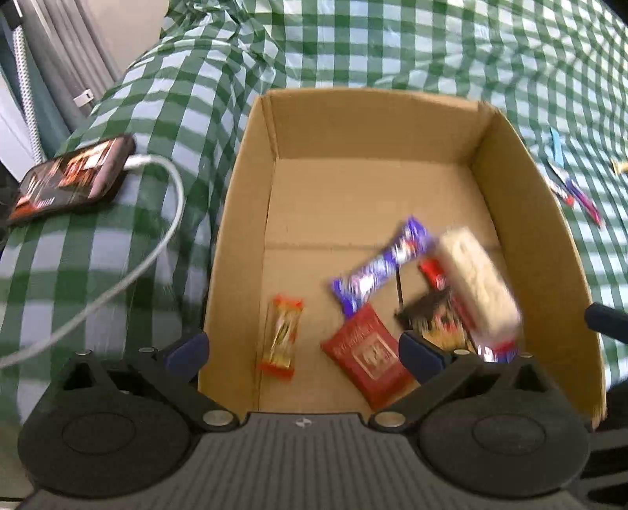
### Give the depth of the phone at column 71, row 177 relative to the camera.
approx. 17.9 cm

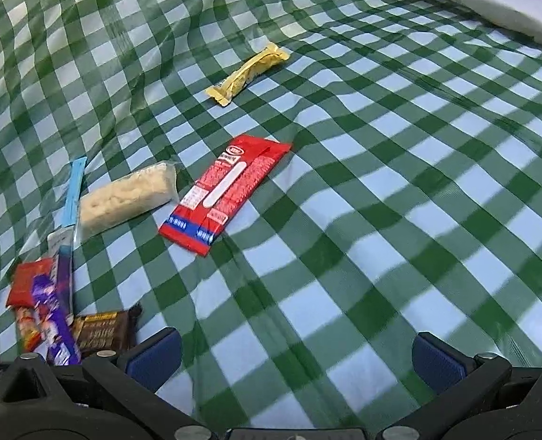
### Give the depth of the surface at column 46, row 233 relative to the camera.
approx. 36.8 cm

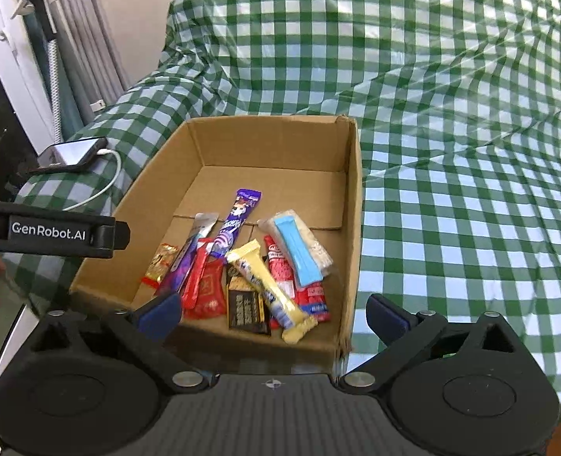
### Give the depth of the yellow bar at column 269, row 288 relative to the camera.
approx. 28.7 cm

